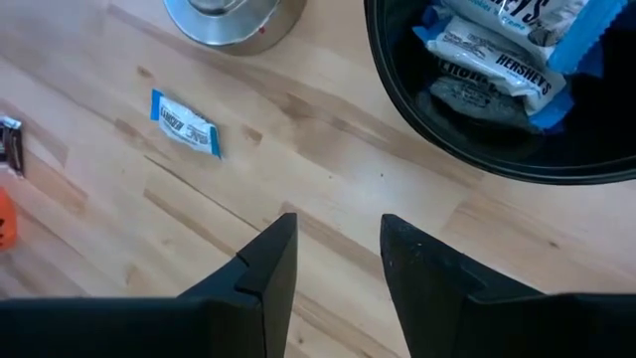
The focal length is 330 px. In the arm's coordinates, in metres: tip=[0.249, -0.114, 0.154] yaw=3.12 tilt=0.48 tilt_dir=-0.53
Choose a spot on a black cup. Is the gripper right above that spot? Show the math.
Black cup: at (507, 81)
Going straight down, the gripper lands at: (415, 176)
Error right in the picture: about 0.053 m
Error up in the picture: about 0.059 m
Picture right, in the arm's axes = (cos(yaw), sin(yaw)) = (cos(3.12), sin(3.12)) = (-1.000, 0.022)
Picture up, in the arm's axes = (-sin(yaw), cos(yaw)) = (-0.022, -1.000)
Move = error right * picture right + error up * picture up = 0.053 * (-1.000, 0.022) + 0.059 * (-0.022, -1.000) = (-0.054, -0.058) m
New position = tip + move = (0.249, -0.114) + (-0.054, -0.058) = (0.195, -0.172) m
Length of the move = sqrt((-0.054)^2 + (-0.058)^2) = 0.079 m
Lined up (within 0.02 m)? 0.079 >= 0.02, so no
